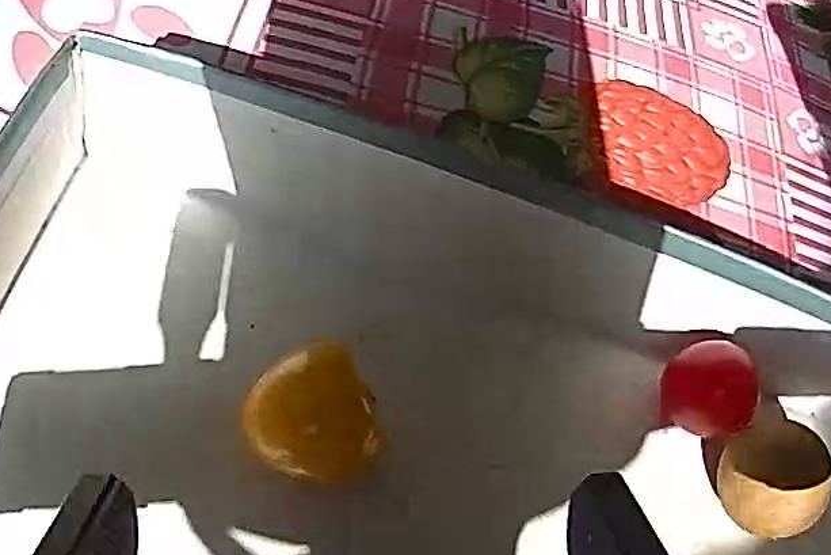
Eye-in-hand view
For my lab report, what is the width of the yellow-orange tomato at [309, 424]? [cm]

2.2 centimeters

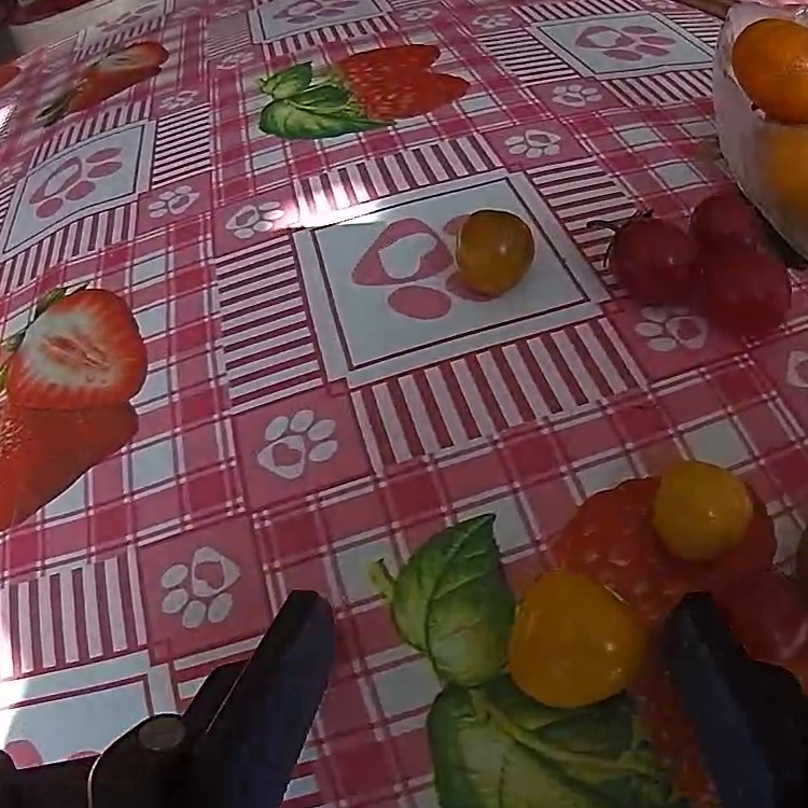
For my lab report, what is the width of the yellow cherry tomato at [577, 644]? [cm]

2.4 centimeters

